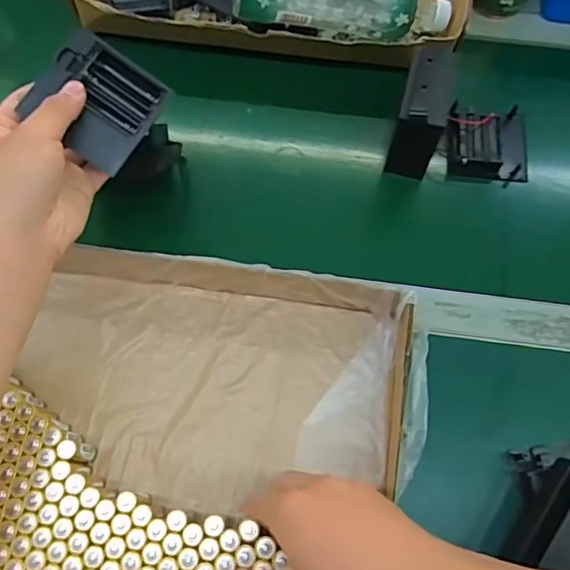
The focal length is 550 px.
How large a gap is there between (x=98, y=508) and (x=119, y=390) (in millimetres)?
101

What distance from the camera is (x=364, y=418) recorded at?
0.437m

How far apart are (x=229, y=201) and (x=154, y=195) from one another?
82 mm

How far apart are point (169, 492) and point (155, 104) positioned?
0.292 meters

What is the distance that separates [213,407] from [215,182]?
25.4cm

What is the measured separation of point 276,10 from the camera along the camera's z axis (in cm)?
52.5

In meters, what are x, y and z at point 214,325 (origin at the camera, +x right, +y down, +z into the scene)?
(-0.060, 0.035, 0.461)

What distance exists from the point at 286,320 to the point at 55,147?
22.2 centimetres

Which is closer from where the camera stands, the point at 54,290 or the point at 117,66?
the point at 117,66

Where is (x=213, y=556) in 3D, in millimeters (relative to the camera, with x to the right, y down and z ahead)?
(-47, 178, 358)

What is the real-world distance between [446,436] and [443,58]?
0.320 m

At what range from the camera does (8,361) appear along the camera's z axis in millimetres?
339

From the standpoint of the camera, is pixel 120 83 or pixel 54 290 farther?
pixel 54 290

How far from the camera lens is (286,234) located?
63.5 cm

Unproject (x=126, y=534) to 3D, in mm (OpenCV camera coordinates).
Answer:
(-105, 165, 362)

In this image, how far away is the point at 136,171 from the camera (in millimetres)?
531

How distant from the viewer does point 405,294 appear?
1.382ft

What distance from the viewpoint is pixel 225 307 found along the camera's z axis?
1.537 ft

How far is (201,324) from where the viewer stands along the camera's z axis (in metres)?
0.462

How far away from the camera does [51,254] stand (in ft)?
1.177
